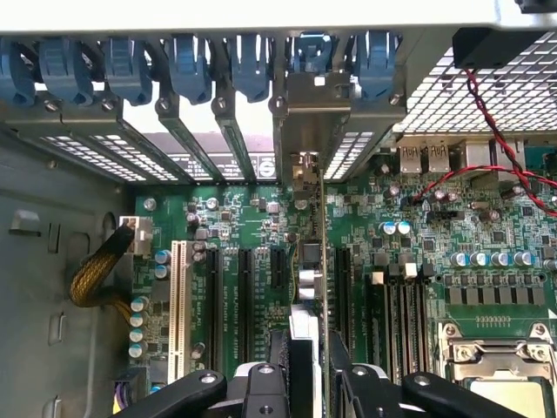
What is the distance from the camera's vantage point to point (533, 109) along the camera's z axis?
163mm

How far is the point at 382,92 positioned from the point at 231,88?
0.170 feet

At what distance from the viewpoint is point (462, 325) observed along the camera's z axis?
21.5cm

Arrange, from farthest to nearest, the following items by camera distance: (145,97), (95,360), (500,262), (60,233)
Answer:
(500,262), (95,360), (60,233), (145,97)

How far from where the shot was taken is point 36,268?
5.82 inches

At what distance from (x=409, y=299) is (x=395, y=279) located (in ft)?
0.067

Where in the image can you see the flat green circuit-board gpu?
[322, 262]

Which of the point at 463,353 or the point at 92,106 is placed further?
the point at 463,353

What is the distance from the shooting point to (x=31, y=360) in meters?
0.144

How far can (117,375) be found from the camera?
0.685 ft

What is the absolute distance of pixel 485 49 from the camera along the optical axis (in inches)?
3.65

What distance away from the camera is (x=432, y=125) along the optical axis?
0.183 m

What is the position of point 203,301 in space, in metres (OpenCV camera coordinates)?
(-0.048, 0.057, 0.220)

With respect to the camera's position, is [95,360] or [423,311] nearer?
[95,360]

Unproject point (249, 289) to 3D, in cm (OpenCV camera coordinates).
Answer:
(-1.8, 4.9, 21.9)

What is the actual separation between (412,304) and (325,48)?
0.168 meters

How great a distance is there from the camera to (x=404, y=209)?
0.226 m

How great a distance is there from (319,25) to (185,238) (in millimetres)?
172
